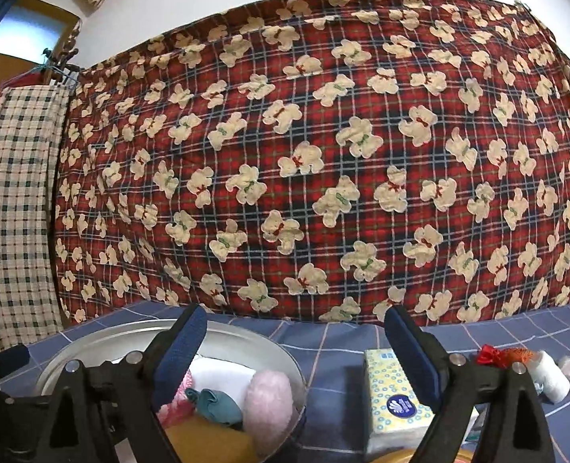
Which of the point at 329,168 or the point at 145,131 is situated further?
the point at 145,131

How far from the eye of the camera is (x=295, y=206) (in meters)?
0.41

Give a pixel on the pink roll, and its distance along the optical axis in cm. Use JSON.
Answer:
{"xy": [269, 403], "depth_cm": 14.5}

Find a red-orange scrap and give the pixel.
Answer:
(499, 355)

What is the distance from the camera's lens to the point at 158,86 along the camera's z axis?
49.6cm

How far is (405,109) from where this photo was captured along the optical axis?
0.35 meters

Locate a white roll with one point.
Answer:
[551,379]

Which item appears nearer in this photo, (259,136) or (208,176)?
(259,136)

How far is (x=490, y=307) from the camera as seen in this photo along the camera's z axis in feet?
1.17

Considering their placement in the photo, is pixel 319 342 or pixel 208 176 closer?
pixel 319 342

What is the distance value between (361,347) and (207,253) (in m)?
0.33

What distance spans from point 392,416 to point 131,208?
0.61 m

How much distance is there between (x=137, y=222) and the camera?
49.9cm

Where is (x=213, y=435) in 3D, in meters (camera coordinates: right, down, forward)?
(-0.055, 0.151, 0.130)

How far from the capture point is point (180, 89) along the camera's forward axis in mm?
483

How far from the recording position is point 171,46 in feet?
1.57

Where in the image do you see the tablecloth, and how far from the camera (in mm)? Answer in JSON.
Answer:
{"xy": [331, 347], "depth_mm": 348}

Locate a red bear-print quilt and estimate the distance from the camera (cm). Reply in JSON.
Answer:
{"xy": [331, 163], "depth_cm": 39.2}

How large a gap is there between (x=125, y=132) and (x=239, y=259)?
1.505 ft

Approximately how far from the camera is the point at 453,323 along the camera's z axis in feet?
1.25

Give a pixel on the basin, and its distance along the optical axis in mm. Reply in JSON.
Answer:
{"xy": [103, 335], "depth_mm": 234}

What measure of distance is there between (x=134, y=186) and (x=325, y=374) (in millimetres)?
549

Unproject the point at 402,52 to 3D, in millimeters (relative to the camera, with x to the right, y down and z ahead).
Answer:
(238, -376, 364)
